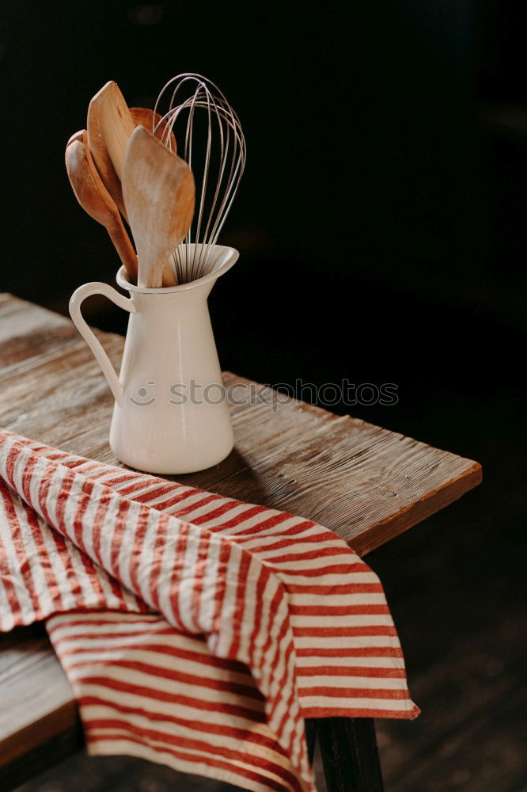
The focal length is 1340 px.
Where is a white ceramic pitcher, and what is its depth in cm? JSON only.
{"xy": [166, 375], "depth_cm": 134.7}
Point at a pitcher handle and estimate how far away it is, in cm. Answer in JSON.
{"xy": [92, 336], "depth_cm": 136.0}
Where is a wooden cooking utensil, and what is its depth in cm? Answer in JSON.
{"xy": [157, 204], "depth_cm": 121.3}
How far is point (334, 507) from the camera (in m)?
1.32
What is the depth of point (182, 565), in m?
1.16
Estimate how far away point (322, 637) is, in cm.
118.0
